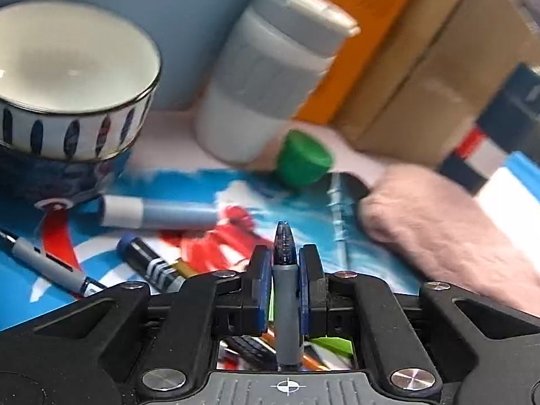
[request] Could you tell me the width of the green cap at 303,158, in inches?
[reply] I'd put it at 1.7 in.
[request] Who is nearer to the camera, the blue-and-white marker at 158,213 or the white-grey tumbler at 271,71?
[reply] It's the blue-and-white marker.
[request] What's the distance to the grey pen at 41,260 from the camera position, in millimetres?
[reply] It's roughly 171 mm from the lens.
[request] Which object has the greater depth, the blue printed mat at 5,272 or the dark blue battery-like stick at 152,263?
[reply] The dark blue battery-like stick lies farther out.
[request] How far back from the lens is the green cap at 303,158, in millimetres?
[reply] The camera is 349 mm from the green cap at 303,158.
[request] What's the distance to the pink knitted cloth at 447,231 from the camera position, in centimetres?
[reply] About 37.0 cm.
